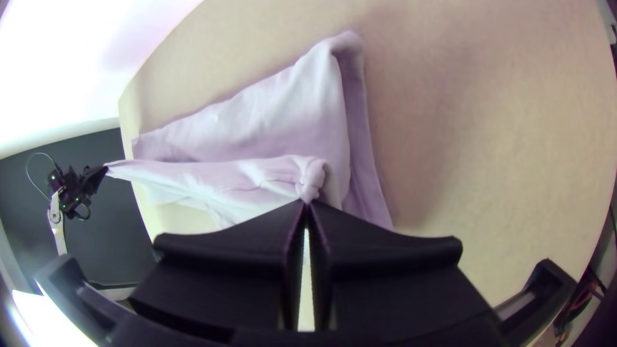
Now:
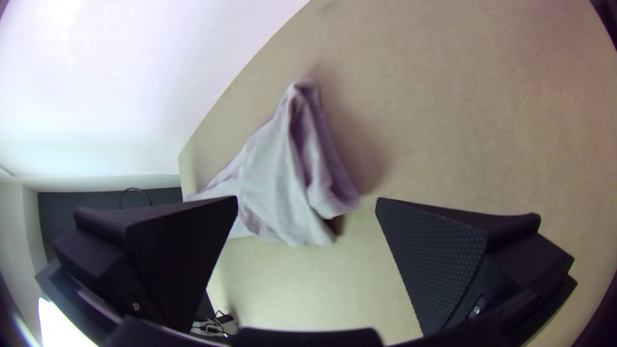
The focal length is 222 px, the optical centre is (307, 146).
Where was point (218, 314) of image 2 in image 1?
hidden
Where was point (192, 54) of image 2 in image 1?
out of view
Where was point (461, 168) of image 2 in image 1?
[444, 191]
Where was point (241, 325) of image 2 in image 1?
hidden
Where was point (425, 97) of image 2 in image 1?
[425, 104]
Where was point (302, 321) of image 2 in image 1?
hidden
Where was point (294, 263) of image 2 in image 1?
hidden
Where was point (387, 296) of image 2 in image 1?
hidden
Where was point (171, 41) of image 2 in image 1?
out of view
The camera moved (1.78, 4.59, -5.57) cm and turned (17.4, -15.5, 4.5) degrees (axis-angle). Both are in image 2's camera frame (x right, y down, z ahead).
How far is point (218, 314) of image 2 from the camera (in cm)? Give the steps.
In image 1: hidden, so can't triangulate
Estimated depth ≈ 63.2 cm
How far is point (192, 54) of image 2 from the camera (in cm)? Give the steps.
In image 1: out of view, so can't triangulate
Estimated depth ≈ 35.9 cm
